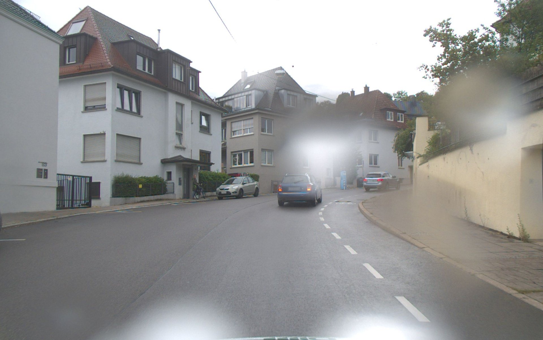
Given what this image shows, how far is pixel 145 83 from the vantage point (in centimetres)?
3052

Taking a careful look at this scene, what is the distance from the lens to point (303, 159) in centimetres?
5002

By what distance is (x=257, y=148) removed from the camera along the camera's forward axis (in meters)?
45.4

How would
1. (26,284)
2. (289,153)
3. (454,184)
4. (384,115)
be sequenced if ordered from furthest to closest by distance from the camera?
(384,115) > (289,153) > (454,184) > (26,284)

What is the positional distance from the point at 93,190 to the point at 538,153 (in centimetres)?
2528

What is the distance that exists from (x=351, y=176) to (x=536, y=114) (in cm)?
4478

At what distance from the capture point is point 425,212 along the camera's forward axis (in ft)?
48.6

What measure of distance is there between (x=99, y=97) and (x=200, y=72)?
37.6 ft

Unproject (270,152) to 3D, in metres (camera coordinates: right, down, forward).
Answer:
(-0.53, -1.41, 46.80)

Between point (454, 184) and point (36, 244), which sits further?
point (454, 184)

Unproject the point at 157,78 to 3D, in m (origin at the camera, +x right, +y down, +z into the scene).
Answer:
(-8.59, -6.11, 33.14)

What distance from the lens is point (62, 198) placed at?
24481 millimetres

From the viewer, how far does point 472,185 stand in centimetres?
1274

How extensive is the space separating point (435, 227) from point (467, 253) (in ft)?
10.3

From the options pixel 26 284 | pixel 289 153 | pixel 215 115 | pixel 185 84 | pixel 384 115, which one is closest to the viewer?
pixel 26 284

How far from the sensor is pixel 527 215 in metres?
10.2

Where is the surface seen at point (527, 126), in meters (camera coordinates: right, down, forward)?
(5.58, -0.86, 10.14)

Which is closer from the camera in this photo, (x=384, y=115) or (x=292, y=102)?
(x=292, y=102)

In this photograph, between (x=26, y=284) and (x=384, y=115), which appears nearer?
(x=26, y=284)

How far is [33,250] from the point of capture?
30.6 feet

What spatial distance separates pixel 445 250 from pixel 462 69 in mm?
8390

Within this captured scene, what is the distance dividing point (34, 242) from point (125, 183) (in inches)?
689

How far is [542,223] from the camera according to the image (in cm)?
1009
